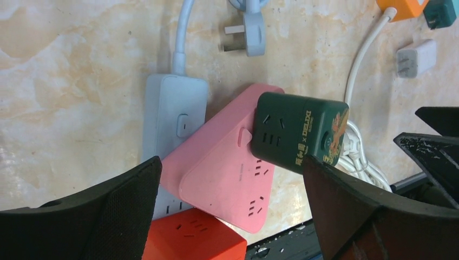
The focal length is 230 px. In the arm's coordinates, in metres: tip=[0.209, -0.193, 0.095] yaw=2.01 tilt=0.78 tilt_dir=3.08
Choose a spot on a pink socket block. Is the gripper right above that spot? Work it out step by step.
Pink socket block: pixel (214, 175)
Spot straight below the gripper: (217, 149)
Error right in the image ≈ -0.002 m
Error up in the image ≈ -0.021 m
Image right, in the arm's axes = (cos(yaw), sin(yaw)) = (cos(2.01), sin(2.01)) = (-0.425, 0.905)
Image up, in the arm's axes = (-sin(yaw), cos(yaw)) = (-0.905, -0.425)
Move = error right · image right + error up · image up = -0.002 · (-0.425, 0.905) + (-0.021) · (-0.905, -0.425) = (0.020, 0.007) m
New position = tip + move = (0.209, -0.193) + (0.020, 0.007) = (0.229, -0.186) m
Distance to move = √(0.020² + 0.007²) = 0.021 m
Lined up (within 0.02 m)? 0.021 ≥ 0.02, so no
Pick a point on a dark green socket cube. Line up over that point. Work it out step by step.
Dark green socket cube: pixel (300, 125)
Spot straight below the gripper: (217, 149)
Error right in the image ≈ 0.052 m
Error up in the image ≈ 0.019 m
Image right, in the arm's axes = (cos(yaw), sin(yaw)) = (cos(2.01), sin(2.01)) = (-0.425, 0.905)
Image up, in the arm's axes = (-sin(yaw), cos(yaw)) = (-0.905, -0.425)
Move = error right · image right + error up · image up = 0.052 · (-0.425, 0.905) + 0.019 · (-0.905, -0.425) = (-0.039, 0.039) m
New position = tip + move = (0.209, -0.193) + (-0.039, 0.039) = (0.170, -0.154) m
Distance to move = √((-0.039)² + 0.039²) = 0.055 m
Lined up to begin with (within 0.02 m)? 0.055 ≥ 0.02, so no
